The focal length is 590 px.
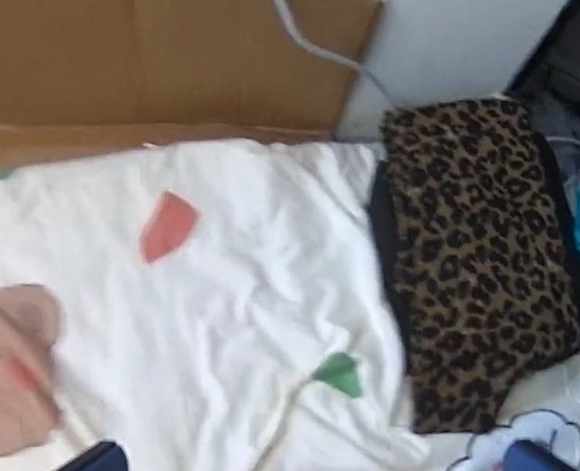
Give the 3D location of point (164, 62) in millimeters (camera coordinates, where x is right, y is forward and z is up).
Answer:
(-134, 591, 187)

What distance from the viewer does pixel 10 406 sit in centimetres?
47.8

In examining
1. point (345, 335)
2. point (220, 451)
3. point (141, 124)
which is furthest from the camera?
point (141, 124)

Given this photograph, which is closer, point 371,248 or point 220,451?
point 220,451

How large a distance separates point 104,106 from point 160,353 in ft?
0.989

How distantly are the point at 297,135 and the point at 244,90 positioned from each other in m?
0.094

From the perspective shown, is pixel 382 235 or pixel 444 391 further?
pixel 382 235

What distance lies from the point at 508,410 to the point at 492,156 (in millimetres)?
282

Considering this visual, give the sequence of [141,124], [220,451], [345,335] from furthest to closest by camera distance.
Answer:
[141,124] → [345,335] → [220,451]

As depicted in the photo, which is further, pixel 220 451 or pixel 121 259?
pixel 121 259

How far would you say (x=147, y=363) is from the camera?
0.525m

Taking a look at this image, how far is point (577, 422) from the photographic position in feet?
1.871

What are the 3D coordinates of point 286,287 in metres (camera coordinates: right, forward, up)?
(-0.004, 0.587, -0.052)

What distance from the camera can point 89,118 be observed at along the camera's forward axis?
657 mm

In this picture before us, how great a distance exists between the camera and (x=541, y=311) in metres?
0.555

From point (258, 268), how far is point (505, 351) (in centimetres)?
26.4

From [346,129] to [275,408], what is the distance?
1.176ft

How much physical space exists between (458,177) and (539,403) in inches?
10.37

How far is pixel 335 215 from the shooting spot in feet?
2.066

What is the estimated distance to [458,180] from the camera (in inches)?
23.30

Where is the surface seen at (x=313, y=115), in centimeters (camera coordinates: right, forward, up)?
(2.7, 67.6, 14.2)

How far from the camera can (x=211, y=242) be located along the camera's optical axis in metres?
0.596

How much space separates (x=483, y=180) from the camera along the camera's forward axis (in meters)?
0.602
